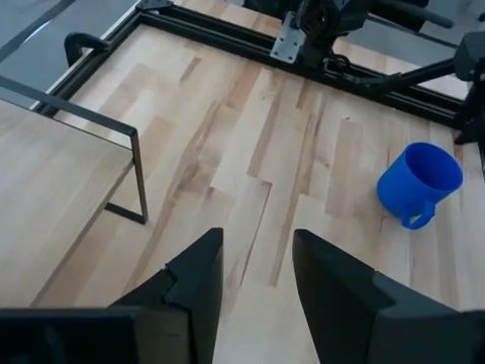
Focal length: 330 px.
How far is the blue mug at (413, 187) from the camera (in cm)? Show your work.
Physical size ≈ 11.5 cm
Edges: (393, 212), (446, 151)
Size in pixels = sqrt((446 - 393)^2 + (212 - 151)^2) = 81 px
Depth = focal length * physical size / size in pixels = 330 * 11.5 / 81 = 46.9 cm
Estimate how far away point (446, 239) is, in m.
0.50
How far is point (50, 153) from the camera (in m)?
0.30
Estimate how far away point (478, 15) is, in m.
2.82
